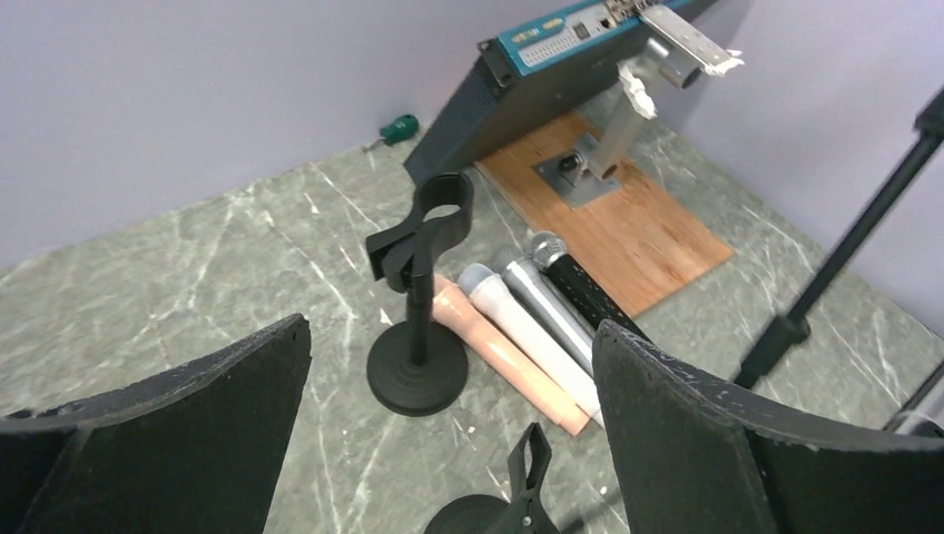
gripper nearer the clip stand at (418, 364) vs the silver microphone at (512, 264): The clip stand
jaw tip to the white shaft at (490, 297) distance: 0.40 metres
